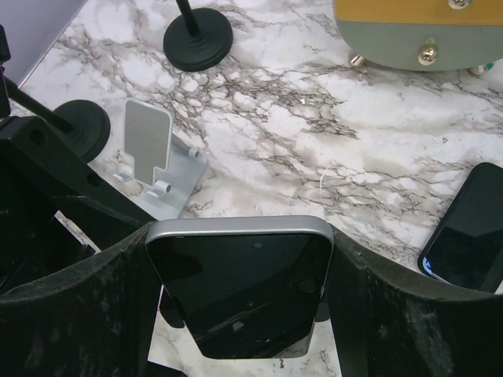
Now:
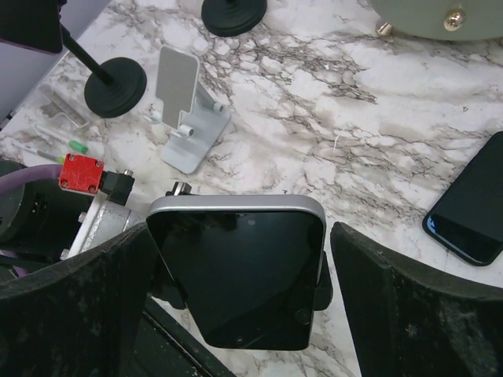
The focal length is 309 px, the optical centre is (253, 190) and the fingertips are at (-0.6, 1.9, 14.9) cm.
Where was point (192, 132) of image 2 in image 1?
[169, 188]
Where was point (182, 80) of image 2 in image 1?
[154, 136]
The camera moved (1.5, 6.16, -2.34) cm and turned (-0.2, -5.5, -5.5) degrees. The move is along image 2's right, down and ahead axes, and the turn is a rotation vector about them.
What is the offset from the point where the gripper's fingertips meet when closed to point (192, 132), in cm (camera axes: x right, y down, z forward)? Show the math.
In image 1: (169, 188)
Lens distortion: small
Corrected for the turn = (169, 188) rotated by (0.2, 5.5, 5.5) degrees = (201, 181)
Shift in y = 181 - 132 = 49 px
Pixels from centre = 181 - 190 = -9 px
Depth = (focal length × move down - pixels from centre × move ahead) / shift = (309 × 6.16 - (-9) × (-2.34)) / 49 = (1903.44 - 21.06) / 49 = 1882.38 / 49 = 38.4 cm
Right of the camera ≈ -7.7 cm
Down from the camera ≈ -7.3 cm
From the fingertips = (right, down, depth) - fingertips = (-7.7, -7.3, 38.4) - (-0.6, 1.9, 14.9) = (-7.1, -9.2, 23.5) cm
If I closed now, would that point be between the fingertips? no
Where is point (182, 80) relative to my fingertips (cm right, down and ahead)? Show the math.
In image 1: (154, 136)
Lens distortion: small
Corrected for the turn = (154, 136) rotated by (0.2, 5.5, 5.5) degrees = (191, 129)
Shift in y = 129 - 80 = 49 px
Pixels from centre = 129 - 190 = -61 px
Depth = (focal length × move down - pixels from centre × move ahead) / shift = (309 × 6.16 - (-61) × (-2.34)) / 49 = (1903.44 - 142.74) / 49 = 1760.7 / 49 = 35.9 cm
Right of the camera = (x - centre x) × depth / focal length = (182 - 253) × 35.9 / 309 = -8.2 cm
Down from the camera = (y - centre y) × depth / focal length = (80 - 190) × 35.9 / 309 = -12.8 cm
From the fingertips = (right, down, depth) - fingertips = (-8.2, -12.8, 35.9) - (-0.6, 1.9, 14.9) = (-7.6, -14.7, 21.0) cm
If I closed now, would that point be between the fingertips? no
